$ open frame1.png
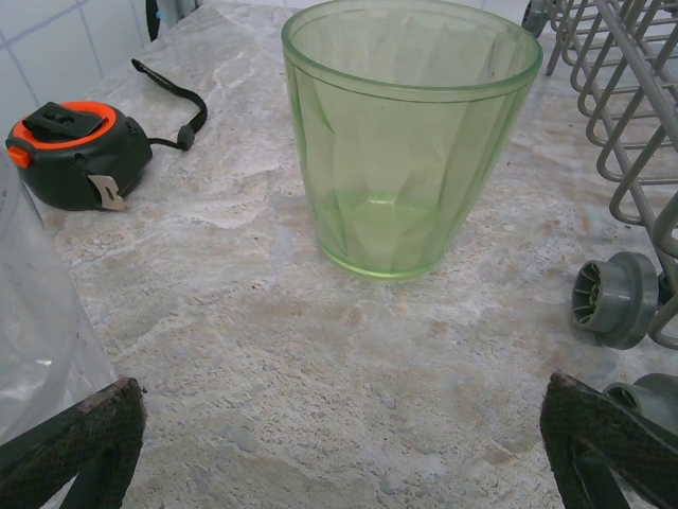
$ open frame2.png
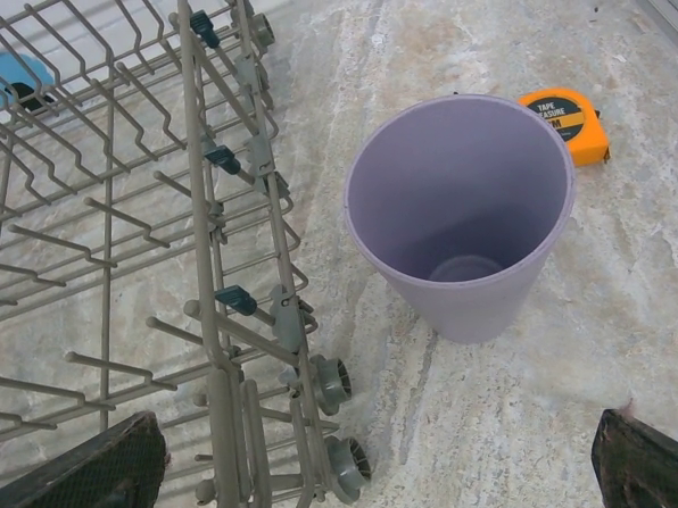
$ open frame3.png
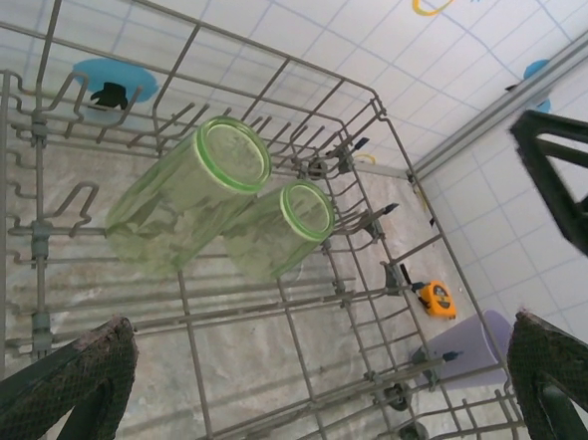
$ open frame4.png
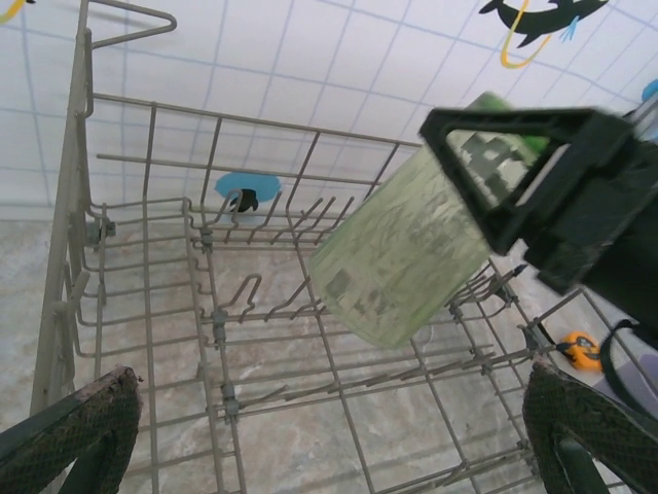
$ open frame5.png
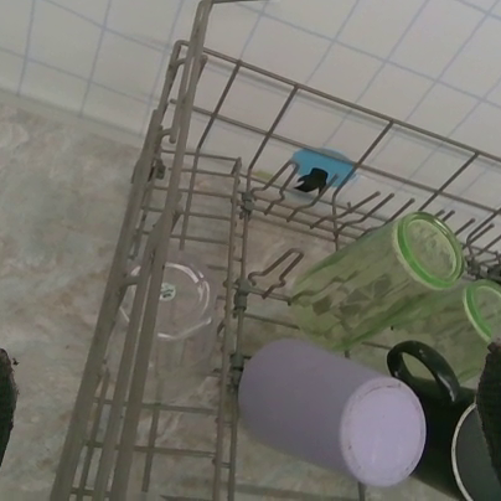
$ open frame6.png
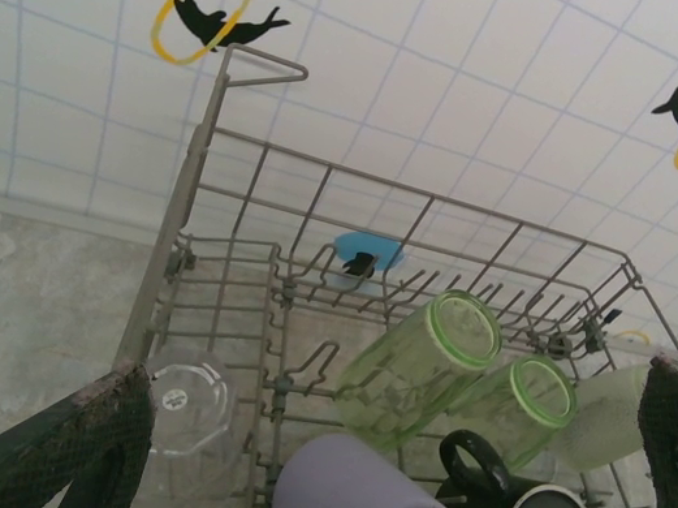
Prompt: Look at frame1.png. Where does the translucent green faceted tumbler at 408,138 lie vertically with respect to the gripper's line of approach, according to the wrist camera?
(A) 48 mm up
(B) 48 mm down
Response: (A)

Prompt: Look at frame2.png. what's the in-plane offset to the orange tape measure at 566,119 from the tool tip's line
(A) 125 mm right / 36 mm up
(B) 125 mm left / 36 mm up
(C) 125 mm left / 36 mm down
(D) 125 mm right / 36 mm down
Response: (A)

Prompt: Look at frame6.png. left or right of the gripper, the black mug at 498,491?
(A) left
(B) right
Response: (B)

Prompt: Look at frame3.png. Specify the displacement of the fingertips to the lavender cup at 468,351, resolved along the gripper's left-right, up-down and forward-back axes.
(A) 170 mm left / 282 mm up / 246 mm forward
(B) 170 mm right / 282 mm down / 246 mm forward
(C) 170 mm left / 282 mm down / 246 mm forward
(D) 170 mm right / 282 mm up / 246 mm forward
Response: (B)

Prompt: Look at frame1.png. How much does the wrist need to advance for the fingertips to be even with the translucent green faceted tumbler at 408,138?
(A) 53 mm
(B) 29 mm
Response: (A)

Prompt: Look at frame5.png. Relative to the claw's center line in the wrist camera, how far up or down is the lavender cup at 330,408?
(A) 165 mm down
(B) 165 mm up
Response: (A)

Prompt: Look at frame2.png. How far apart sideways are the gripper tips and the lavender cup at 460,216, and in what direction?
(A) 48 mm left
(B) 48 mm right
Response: (B)

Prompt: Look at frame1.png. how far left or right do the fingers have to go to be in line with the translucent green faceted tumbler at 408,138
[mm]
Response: 19 mm right.

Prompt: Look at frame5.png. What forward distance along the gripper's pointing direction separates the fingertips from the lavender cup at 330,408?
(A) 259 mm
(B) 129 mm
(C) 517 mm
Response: (B)

